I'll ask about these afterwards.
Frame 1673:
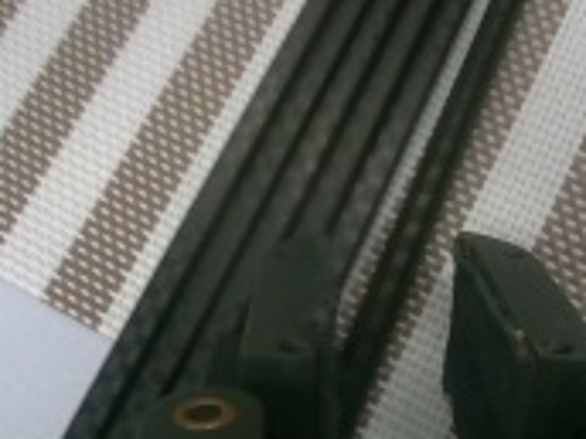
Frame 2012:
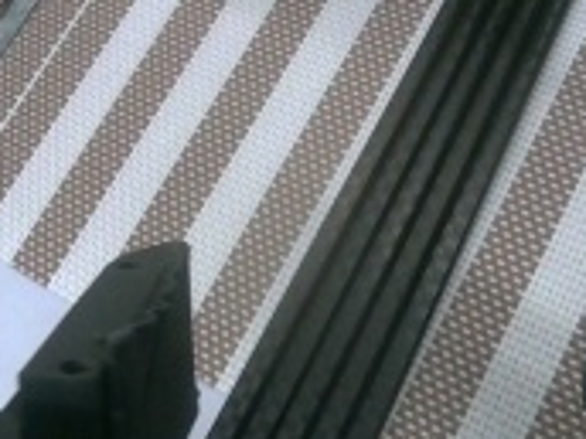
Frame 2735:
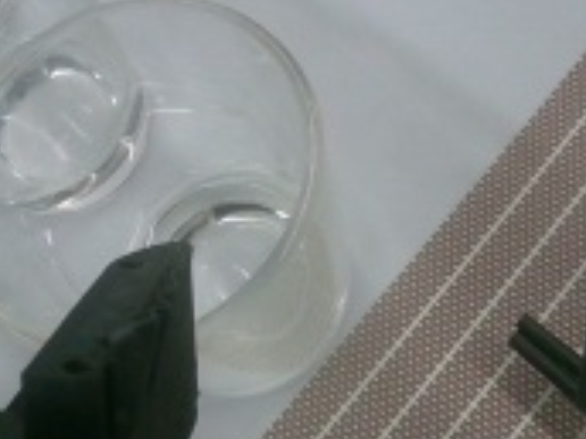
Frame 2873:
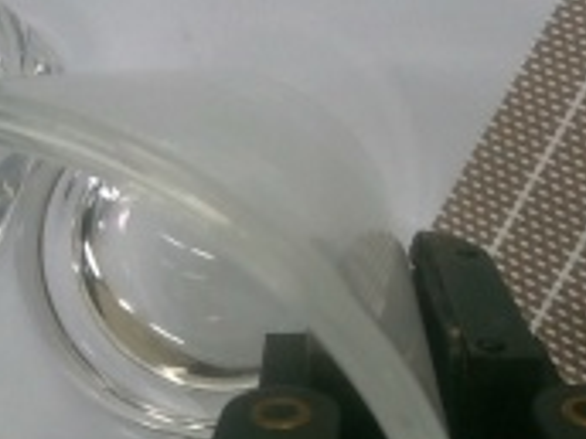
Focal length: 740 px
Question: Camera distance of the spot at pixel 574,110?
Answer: about 13.2 cm

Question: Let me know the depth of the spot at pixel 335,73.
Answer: about 15.3 cm

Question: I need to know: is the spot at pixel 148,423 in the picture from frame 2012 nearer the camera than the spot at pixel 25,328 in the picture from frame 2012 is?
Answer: yes

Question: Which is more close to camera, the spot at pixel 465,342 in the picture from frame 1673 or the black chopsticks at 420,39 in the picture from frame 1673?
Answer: the spot at pixel 465,342 in the picture from frame 1673

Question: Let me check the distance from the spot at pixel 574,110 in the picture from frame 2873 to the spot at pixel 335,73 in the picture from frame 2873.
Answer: about 4.8 cm

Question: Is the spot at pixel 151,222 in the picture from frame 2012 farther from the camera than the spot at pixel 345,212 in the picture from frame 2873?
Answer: yes

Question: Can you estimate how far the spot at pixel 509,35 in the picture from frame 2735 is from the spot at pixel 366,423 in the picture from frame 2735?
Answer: about 12.4 cm

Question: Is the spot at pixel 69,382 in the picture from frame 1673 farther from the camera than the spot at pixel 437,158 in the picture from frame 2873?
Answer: no

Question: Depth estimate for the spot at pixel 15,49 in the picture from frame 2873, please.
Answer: about 18.1 cm

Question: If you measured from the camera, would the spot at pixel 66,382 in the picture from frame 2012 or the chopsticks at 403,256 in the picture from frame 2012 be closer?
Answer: the spot at pixel 66,382 in the picture from frame 2012

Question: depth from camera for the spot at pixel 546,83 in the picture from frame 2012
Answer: about 15.5 cm

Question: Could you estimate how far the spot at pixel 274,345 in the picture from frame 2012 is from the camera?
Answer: about 14.3 cm

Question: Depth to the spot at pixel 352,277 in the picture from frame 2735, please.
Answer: about 21.0 cm

